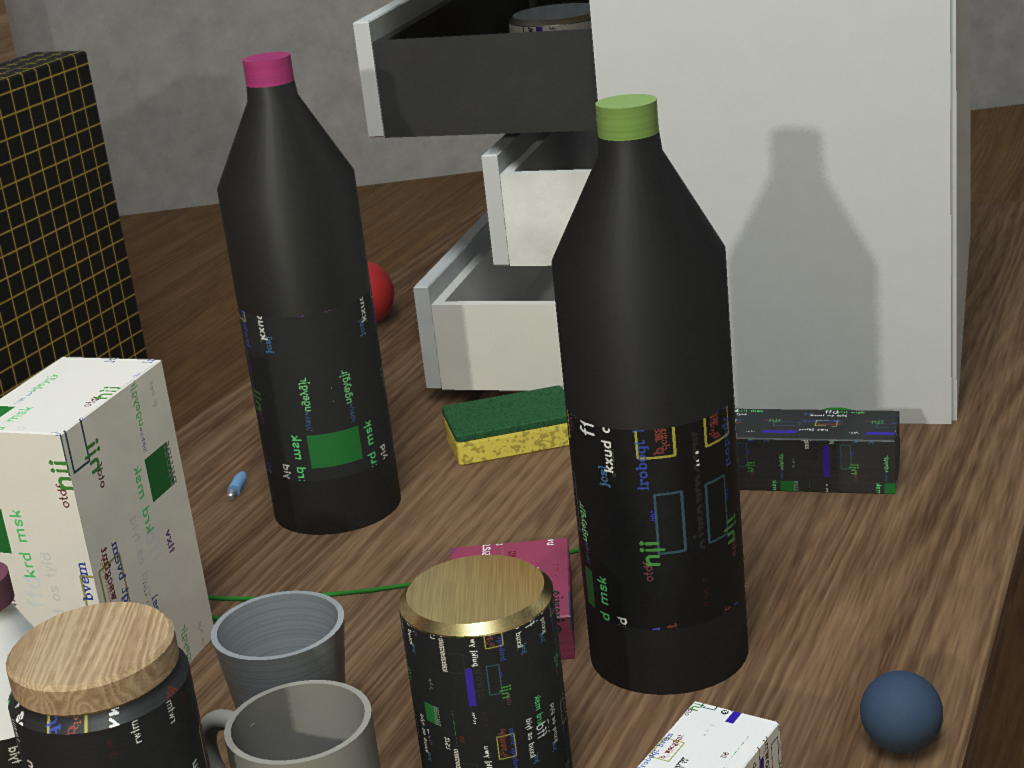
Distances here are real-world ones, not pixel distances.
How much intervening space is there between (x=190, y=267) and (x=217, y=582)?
2987 millimetres

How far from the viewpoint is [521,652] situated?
0.753 meters

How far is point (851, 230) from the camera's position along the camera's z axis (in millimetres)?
1114

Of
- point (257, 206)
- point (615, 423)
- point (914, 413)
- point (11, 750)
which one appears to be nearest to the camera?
point (11, 750)

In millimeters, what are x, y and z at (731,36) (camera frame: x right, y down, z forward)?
(146, -231, 1085)

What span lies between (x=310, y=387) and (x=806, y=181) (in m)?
0.363

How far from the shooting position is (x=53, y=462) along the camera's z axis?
2.740 feet

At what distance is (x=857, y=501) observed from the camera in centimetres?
105.5

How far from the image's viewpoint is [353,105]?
4.410 meters

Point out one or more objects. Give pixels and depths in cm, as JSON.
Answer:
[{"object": "plug", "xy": [236, 485], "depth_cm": 115.8}, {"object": "sponge", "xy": [507, 425], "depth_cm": 116.6}]

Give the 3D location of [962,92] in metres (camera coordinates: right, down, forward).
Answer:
(0.335, -0.216, 1.214)

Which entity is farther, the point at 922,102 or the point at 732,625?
the point at 922,102

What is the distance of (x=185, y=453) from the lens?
1242 millimetres

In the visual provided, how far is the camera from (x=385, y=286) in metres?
1.445

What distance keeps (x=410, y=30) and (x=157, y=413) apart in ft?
1.452

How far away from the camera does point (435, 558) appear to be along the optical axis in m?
1.043

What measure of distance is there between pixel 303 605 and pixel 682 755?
22.0cm

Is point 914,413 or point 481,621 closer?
point 481,621
